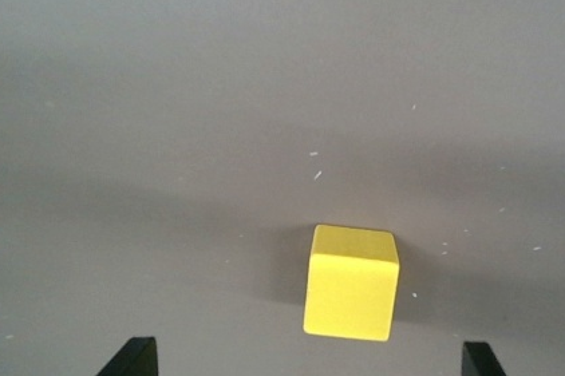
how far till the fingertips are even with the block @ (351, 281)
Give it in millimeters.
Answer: 128 mm
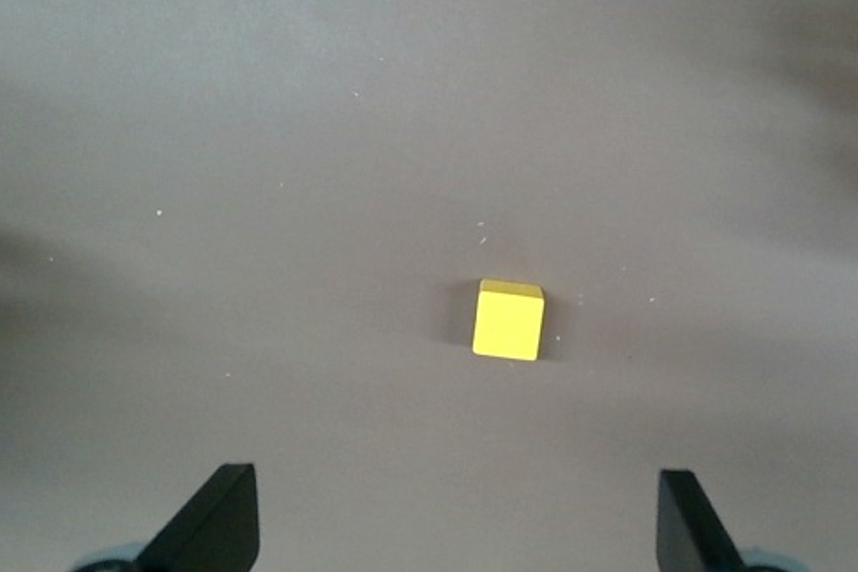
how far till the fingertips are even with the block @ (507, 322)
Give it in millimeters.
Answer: 359 mm
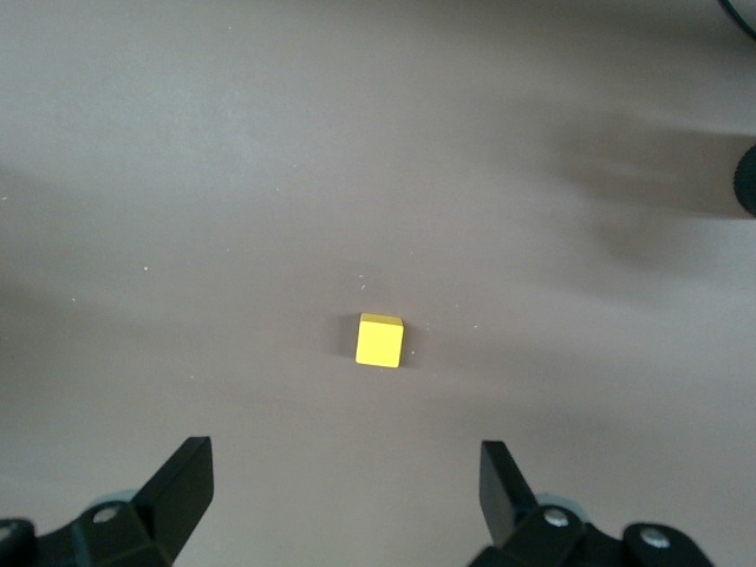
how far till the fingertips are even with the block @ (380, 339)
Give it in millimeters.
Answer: 359 mm
